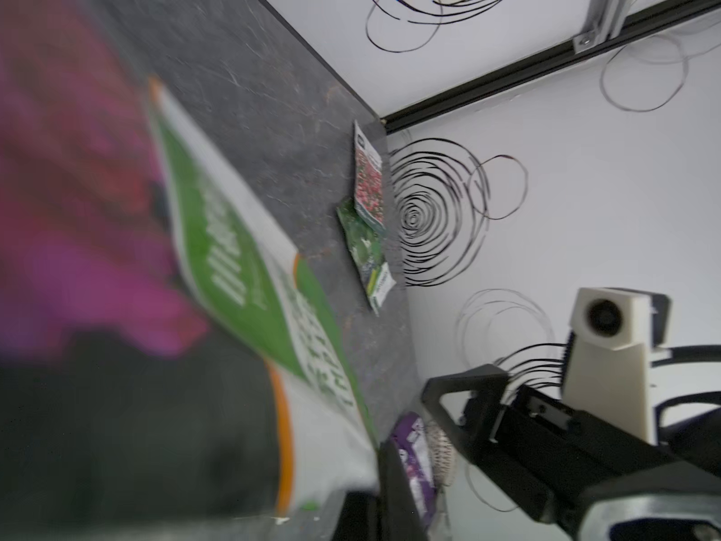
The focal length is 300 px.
From the lens, the point at <213, 60> is about 291mm away.
Of the pair the point at <658, 520> and the point at <650, 346>, the one farther out is the point at <650, 346>.
Along the camera's viewing axis, the point at <623, 347> is 166mm out.
The point at <691, 70> lies at roughly 475mm from the camera.
The estimated depth of the point at <428, 293> from the camera is 688mm.
From where the picture was taken, the point at <594, 106> is about 538mm away.
The 3D distance between the point at <691, 70> and the point at <428, 293> comes to 572mm.
The 3D distance between the point at <594, 106> and the point at <658, 520> comes to 643mm.
